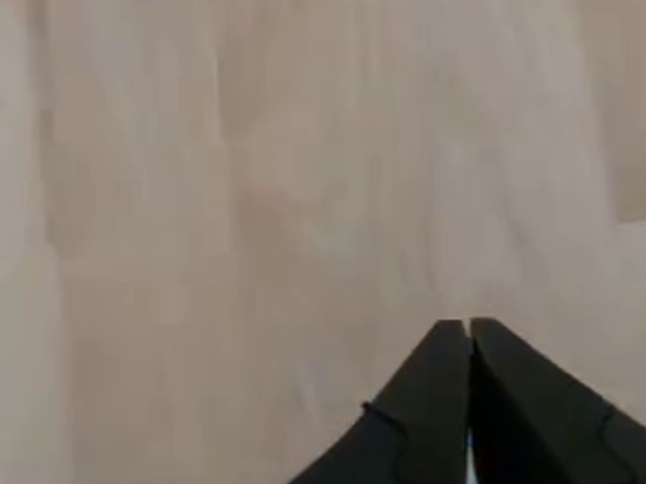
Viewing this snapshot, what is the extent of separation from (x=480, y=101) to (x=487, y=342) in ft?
0.312

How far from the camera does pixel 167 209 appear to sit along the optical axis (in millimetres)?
186

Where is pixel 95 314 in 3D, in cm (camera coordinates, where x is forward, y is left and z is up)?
(18.6, 5.7, -1.8)

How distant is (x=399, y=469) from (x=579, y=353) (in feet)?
0.369

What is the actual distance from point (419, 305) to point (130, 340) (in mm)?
73

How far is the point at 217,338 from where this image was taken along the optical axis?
179 millimetres

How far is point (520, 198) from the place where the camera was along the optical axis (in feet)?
0.550

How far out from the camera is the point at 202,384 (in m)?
0.178

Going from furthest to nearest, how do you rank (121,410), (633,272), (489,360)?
1. (121,410)
2. (633,272)
3. (489,360)

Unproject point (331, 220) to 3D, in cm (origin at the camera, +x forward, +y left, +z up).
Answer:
(17.7, -0.3, 0.6)

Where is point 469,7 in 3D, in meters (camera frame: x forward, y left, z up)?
(0.176, -0.038, 0.060)

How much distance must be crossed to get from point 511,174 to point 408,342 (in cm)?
4.8

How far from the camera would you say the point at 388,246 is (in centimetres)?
17.3

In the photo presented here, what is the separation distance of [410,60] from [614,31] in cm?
5.1

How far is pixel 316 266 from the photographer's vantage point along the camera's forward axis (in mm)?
176

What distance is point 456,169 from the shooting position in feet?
0.563

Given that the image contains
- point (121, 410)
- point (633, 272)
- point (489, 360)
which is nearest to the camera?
point (489, 360)

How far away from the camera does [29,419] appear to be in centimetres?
18.6

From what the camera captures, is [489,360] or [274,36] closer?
[489,360]

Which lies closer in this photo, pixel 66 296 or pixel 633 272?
pixel 633 272

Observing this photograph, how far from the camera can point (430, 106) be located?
175 mm

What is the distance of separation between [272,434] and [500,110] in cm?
9.7

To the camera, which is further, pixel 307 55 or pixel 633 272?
pixel 307 55
